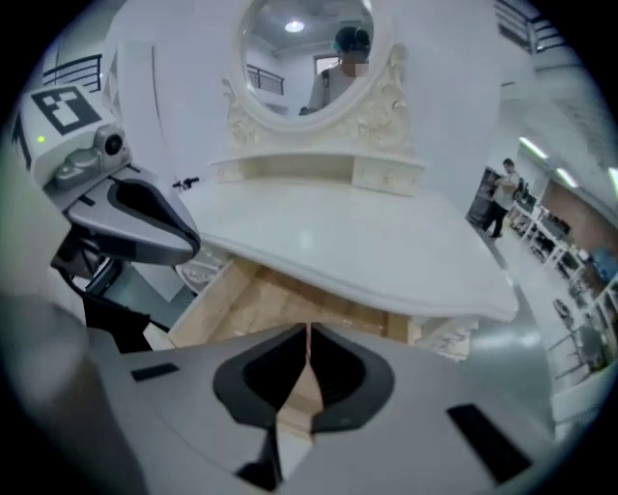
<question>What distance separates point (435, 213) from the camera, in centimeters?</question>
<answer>About 26.0 cm.</answer>
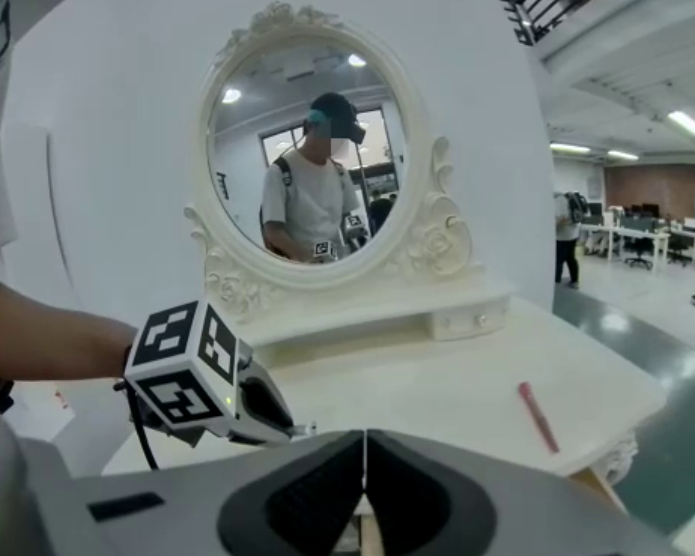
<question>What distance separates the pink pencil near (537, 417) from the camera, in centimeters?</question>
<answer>About 18.9 cm.</answer>
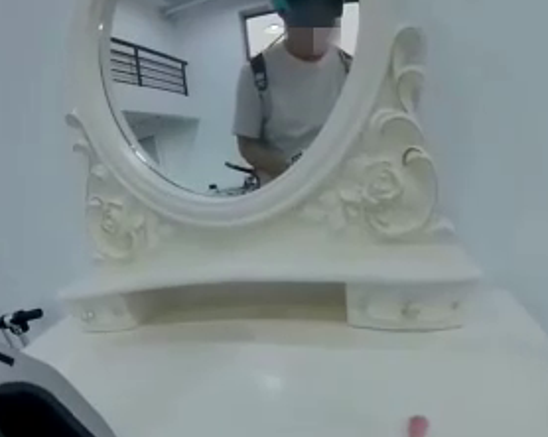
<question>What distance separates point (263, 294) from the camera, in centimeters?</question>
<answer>About 52.8 cm.</answer>
